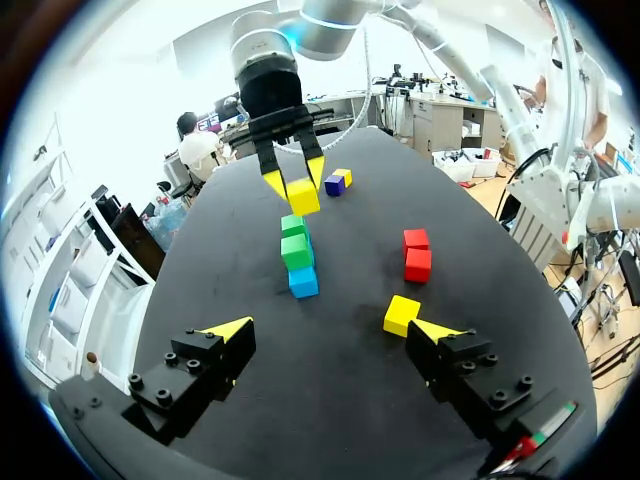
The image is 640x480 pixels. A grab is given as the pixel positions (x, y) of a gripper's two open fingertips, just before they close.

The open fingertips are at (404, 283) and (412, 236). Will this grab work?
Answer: Yes

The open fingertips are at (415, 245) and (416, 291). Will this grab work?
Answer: No

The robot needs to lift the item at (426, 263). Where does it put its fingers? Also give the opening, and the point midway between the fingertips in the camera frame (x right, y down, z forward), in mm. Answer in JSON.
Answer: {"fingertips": [[396, 259], [434, 260]], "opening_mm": 54, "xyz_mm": [115, 20, 266]}

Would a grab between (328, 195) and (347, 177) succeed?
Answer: Yes

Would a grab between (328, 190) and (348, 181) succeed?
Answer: No

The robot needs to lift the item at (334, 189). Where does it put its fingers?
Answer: [[322, 189], [342, 194]]

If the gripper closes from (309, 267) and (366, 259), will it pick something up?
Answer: No

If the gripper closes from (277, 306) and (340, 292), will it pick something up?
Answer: No

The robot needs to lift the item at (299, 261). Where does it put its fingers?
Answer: [[280, 271], [321, 263]]

